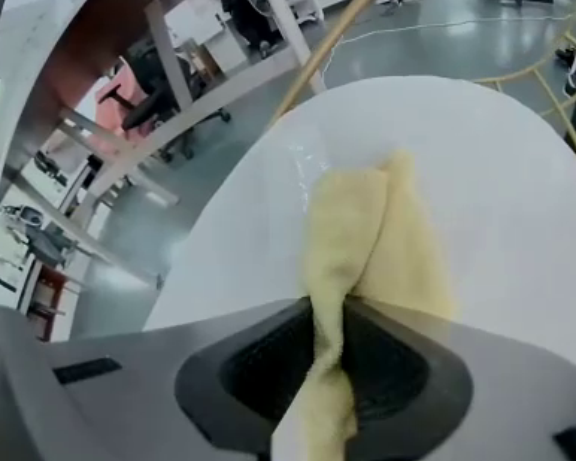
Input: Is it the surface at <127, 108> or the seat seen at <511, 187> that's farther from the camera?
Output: The surface at <127, 108> is deeper.
